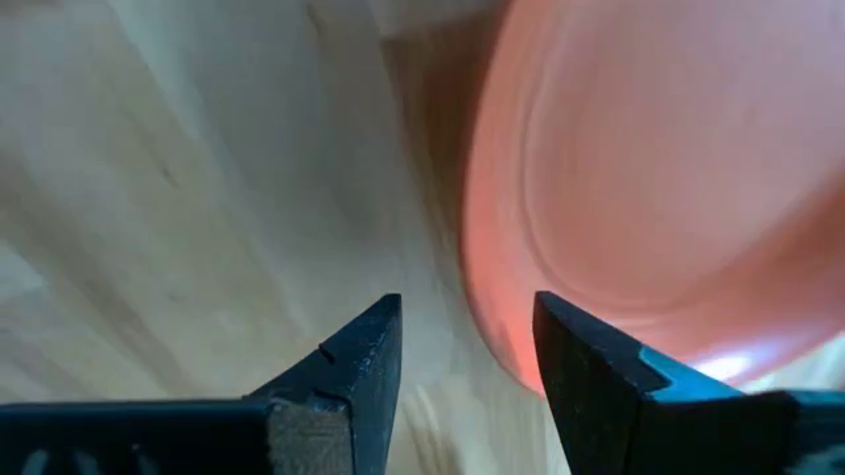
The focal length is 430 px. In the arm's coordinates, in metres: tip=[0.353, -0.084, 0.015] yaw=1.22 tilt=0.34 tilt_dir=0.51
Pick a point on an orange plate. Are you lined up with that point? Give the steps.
Orange plate: pixel (655, 197)
Spot straight below the gripper: (469, 307)
Gap right in the picture ≈ 0.069 m
Gap up in the picture ≈ 0.012 m
Picture right, in the arm's axes = (cos(yaw), sin(yaw)) = (cos(1.22), sin(1.22)) = (0.344, 0.939)
Picture up, in the arm's axes = (-sin(yaw), cos(yaw)) = (-0.939, 0.344)
Move = gap right × picture right + gap up × picture up = 0.069 × (0.344, 0.939) + 0.012 × (-0.939, 0.344) = (0.012, 0.069) m
New position = tip + move = (0.353, -0.084) + (0.012, 0.069) = (0.365, -0.015) m
Distance to move = √(0.012² + 0.069²) = 0.070 m
Lined up (within 0.02 m)? 0.070 ≥ 0.02, so no
